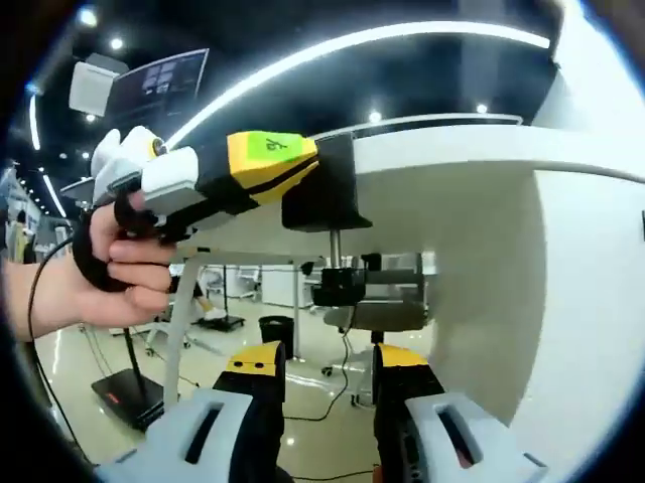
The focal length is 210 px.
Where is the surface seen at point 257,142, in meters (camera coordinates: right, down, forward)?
(-0.037, -0.050, 0.093)

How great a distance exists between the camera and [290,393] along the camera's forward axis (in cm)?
86.0

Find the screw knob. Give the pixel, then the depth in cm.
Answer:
[338, 293], 12.4 cm

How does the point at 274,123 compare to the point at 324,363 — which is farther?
the point at 274,123

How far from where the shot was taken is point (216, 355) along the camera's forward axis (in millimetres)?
1192

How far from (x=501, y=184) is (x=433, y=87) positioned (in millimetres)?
3137

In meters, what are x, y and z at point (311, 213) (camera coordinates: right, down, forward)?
(-0.012, -0.016, 0.120)

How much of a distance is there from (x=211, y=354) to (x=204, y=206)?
5.195 ft

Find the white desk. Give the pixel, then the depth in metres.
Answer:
(454,166), 0.097 metres

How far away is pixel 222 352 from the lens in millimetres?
1264

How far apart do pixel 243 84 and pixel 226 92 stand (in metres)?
0.290

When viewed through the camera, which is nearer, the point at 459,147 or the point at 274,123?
the point at 459,147

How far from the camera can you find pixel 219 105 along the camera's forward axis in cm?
195.3

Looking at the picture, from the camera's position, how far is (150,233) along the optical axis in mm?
106

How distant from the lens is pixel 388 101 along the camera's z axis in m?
2.517

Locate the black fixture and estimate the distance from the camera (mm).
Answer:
(325, 191), 118 mm

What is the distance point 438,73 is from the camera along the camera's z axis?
182.5 centimetres

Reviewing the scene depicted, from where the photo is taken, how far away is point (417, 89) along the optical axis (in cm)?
218.4

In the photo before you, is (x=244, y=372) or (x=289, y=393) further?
(x=289, y=393)

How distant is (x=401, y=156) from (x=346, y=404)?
1.040 metres
